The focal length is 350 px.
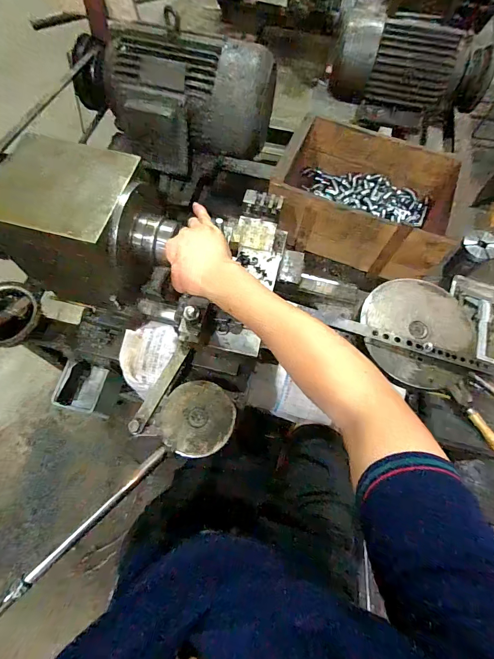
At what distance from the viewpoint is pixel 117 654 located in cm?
26.4

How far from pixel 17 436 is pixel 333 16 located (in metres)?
1.702

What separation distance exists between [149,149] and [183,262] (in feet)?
1.260

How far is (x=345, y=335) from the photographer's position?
0.588m

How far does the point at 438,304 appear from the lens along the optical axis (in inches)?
22.83

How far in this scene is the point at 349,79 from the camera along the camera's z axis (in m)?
0.839

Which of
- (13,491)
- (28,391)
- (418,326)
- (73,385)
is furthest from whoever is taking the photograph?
(28,391)

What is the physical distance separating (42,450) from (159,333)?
0.970m

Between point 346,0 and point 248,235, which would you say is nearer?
point 248,235

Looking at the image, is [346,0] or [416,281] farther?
[346,0]

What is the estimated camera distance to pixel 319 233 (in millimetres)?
716

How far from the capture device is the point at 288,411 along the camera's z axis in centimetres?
64.2

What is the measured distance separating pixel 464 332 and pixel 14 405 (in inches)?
64.98

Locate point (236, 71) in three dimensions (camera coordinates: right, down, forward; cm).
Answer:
(-1.9, -45.3, 60.8)

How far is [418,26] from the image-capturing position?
738 mm

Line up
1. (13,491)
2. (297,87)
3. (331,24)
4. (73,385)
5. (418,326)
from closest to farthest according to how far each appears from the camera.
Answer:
1. (418,326)
2. (73,385)
3. (331,24)
4. (297,87)
5. (13,491)

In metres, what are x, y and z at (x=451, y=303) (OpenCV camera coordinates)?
(0.342, -0.044, 0.581)

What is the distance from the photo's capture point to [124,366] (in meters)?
0.686

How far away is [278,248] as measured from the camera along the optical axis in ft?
2.040

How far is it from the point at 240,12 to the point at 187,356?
120.3 cm

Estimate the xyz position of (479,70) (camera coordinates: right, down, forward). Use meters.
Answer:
(0.523, -0.581, 0.777)

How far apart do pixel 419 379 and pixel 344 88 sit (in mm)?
756

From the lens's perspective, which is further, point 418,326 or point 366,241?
point 366,241
